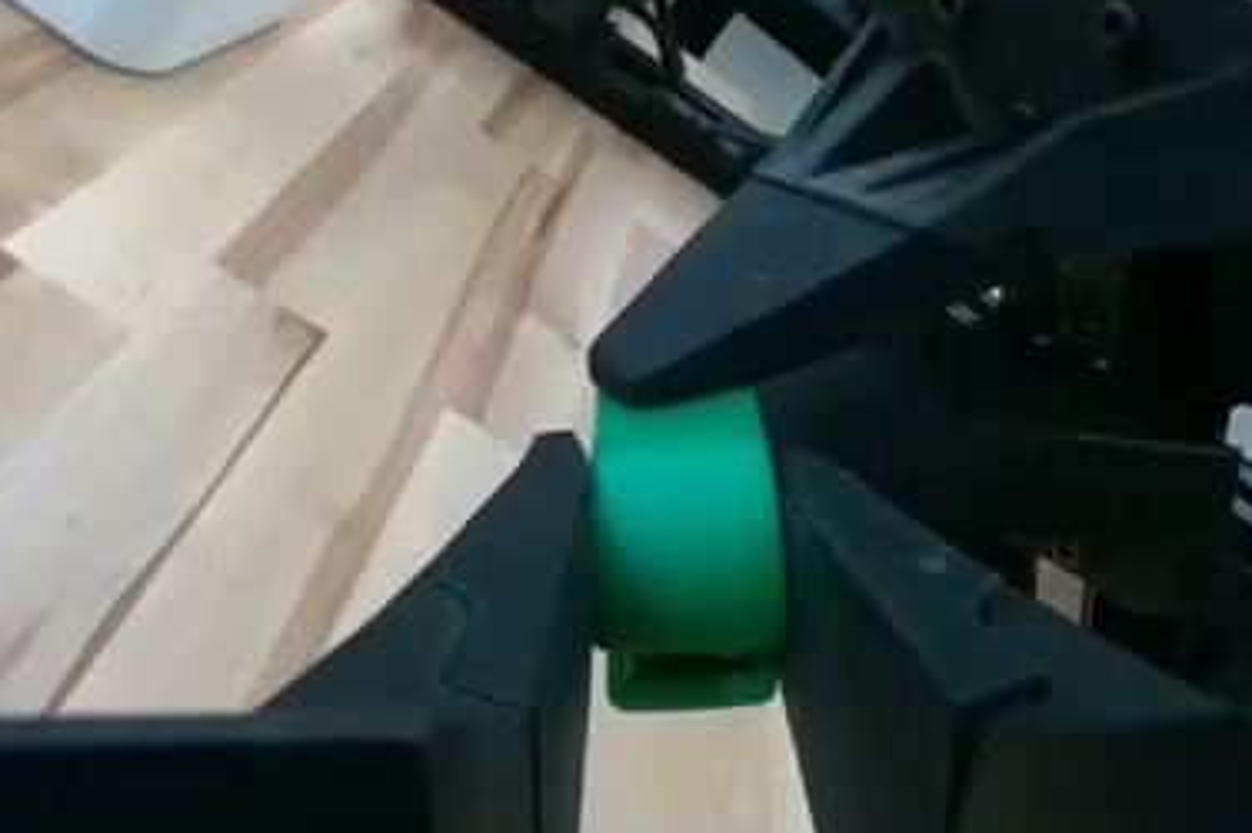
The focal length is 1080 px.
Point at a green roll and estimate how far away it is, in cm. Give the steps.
Location: (687, 491)
Opposite edges: (679, 404), (697, 707)
Size in pixels = sqrt((697 - 679)**2 + (707 - 404)**2) = 304 px
True size ~ 2.9 cm
Depth = focal length * true size / size in pixels = 1080 * 2.9 / 304 = 10.3 cm
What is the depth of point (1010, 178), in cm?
12.2
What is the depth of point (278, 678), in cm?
25.3
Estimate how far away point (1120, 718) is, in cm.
5.7
